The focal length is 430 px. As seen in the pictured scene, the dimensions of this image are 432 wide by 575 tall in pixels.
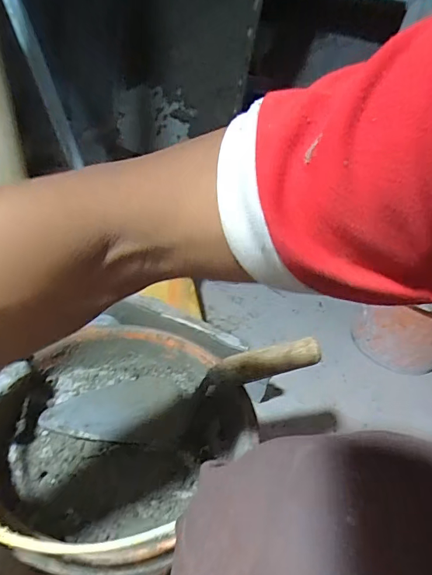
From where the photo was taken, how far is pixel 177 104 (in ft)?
5.345

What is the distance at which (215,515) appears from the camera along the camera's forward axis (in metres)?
0.180

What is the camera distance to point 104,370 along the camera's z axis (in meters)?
0.528

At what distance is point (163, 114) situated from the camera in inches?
66.21

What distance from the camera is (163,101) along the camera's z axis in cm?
165.8

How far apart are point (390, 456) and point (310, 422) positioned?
535mm

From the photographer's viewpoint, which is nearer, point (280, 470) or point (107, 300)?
point (280, 470)

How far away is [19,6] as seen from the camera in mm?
772

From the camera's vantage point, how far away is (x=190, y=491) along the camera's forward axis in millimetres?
414

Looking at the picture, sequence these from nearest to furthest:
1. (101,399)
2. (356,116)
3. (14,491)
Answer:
1. (356,116)
2. (14,491)
3. (101,399)

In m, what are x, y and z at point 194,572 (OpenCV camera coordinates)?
(-0.009, 0.115, 0.172)

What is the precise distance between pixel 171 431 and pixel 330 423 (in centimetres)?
37.7

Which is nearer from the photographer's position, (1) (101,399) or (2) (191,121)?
(1) (101,399)

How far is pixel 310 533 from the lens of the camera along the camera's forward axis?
15.3 cm

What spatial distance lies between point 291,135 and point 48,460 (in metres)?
0.393

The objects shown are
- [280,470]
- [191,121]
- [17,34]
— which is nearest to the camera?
[280,470]

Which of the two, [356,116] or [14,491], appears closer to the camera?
[356,116]

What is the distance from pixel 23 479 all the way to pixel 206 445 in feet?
0.595

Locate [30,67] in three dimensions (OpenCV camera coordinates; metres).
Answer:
(-0.364, -0.432, 0.838)

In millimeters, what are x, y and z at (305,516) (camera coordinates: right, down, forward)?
(33, 85, 158)

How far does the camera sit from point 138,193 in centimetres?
19.7

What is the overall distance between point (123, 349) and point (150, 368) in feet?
0.144

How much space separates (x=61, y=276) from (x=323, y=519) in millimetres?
147
